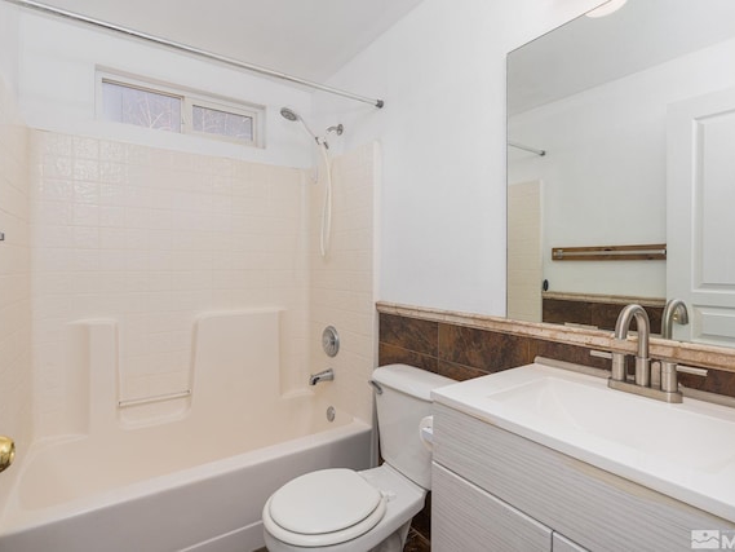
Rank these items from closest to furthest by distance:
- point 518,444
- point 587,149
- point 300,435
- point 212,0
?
point 518,444
point 587,149
point 212,0
point 300,435

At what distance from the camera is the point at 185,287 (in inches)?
83.3

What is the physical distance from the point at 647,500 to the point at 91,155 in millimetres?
2390

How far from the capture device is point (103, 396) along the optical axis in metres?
1.86

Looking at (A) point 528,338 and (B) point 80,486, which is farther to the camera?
(B) point 80,486

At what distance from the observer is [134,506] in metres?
1.31

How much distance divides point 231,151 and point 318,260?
0.83 meters

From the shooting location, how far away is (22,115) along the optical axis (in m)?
1.69

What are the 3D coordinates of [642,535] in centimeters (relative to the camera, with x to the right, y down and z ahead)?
(46, 43, 65)

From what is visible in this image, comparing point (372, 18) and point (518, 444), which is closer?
point (518, 444)

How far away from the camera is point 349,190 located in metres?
2.12

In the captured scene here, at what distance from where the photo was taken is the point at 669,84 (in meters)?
1.06

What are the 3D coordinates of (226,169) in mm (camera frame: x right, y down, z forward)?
(-835, -627, 2234)

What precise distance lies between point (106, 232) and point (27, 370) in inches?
28.3

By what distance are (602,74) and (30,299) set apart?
2450 millimetres

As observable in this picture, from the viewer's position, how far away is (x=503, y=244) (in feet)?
4.57

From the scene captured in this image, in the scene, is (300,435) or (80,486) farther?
(300,435)

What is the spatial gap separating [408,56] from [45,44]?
172 centimetres

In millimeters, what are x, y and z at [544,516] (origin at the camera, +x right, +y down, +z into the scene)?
(359, 488, 786)

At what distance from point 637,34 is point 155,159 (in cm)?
211

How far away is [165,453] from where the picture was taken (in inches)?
77.5

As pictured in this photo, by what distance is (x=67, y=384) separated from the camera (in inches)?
71.7

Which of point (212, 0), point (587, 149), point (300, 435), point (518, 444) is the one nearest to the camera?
point (518, 444)
